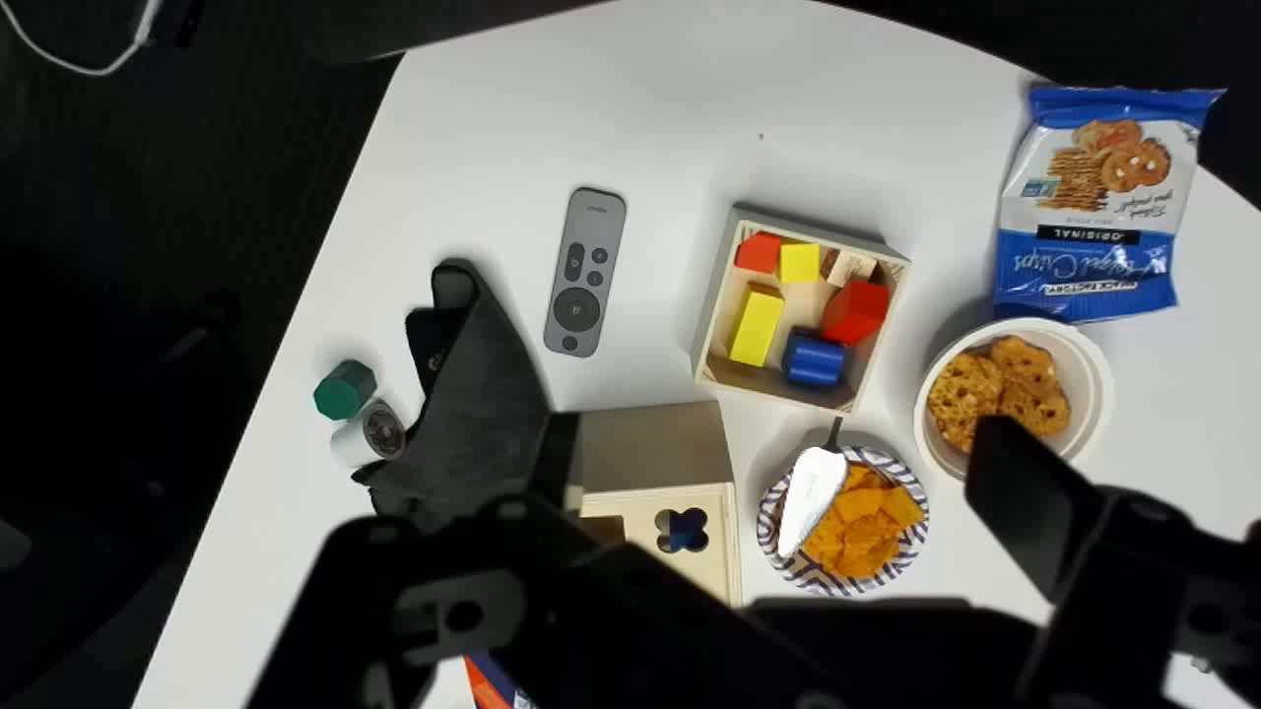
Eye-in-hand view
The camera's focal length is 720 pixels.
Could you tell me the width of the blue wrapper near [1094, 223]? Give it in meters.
0.140 meters
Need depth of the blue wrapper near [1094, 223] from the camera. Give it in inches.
22.4 inches
